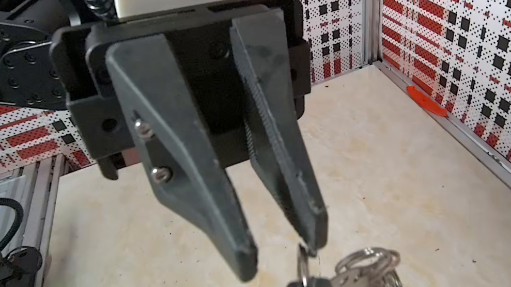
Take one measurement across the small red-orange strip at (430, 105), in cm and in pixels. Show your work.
Real size ~ 10.7 cm
Endpoints: (406, 86), (444, 117)
Apparent size = sqrt((444 - 406)**2 + (117 - 86)**2) = 49 px
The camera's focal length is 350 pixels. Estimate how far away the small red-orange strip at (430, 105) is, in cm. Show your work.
Depth = focal length * real size / apparent size = 350 * 10.7 / 49 = 76.4 cm
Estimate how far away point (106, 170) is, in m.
0.150
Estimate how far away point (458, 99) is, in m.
0.703
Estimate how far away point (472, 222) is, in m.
0.522
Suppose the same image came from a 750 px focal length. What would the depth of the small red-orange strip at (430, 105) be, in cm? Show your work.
Depth = focal length * real size / apparent size = 750 * 10.7 / 49 = 163.8 cm
